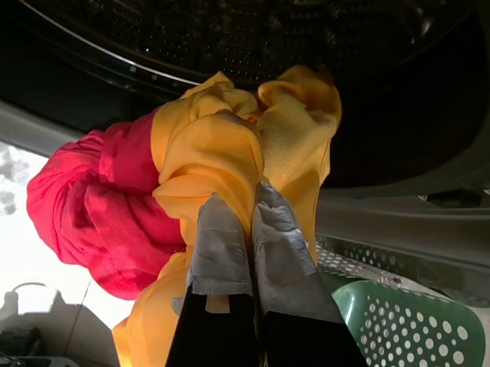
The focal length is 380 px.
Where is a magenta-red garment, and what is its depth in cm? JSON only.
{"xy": [106, 227], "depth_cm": 21.7}
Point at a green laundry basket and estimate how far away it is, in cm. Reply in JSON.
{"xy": [418, 333], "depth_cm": 67.0}
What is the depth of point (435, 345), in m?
0.631
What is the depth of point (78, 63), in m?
0.397
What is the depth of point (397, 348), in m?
0.705
